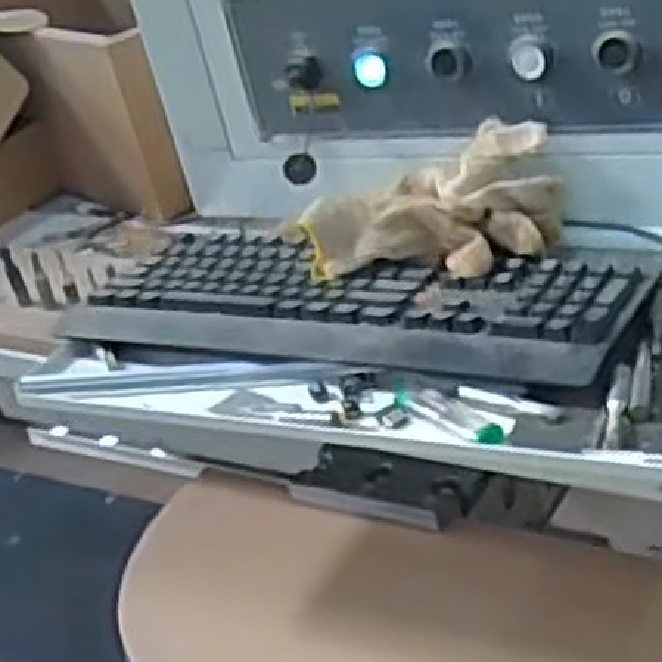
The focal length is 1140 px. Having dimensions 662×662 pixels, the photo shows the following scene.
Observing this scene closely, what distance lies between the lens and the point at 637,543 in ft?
3.837

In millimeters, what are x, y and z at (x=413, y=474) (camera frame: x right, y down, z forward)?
(69, 118, 949)

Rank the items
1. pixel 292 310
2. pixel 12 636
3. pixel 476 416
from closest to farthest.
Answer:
pixel 476 416, pixel 292 310, pixel 12 636

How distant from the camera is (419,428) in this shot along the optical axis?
0.703 meters

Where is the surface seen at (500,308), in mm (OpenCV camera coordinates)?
(111, -14, 741)

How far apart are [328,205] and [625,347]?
25.4 cm

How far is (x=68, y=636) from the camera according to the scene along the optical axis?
93.0 cm

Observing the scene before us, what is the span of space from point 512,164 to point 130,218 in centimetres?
57.7

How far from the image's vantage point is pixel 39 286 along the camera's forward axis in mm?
1085

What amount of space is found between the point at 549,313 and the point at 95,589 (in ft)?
1.553

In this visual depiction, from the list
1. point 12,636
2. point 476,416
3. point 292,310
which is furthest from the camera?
point 12,636

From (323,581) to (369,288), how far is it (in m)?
0.229

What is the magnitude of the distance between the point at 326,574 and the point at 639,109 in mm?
414

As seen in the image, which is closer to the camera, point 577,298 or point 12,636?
point 577,298

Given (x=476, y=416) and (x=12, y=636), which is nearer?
(x=476, y=416)

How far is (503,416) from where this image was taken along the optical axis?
0.683 m

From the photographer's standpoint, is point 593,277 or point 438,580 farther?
point 438,580

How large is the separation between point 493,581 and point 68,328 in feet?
1.224

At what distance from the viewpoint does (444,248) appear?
0.820 metres

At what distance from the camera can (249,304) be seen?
2.738 ft

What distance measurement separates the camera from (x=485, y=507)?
3.318ft

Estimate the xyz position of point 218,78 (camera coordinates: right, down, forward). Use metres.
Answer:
(-0.089, -0.204, 0.935)

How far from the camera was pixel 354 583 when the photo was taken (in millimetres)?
866
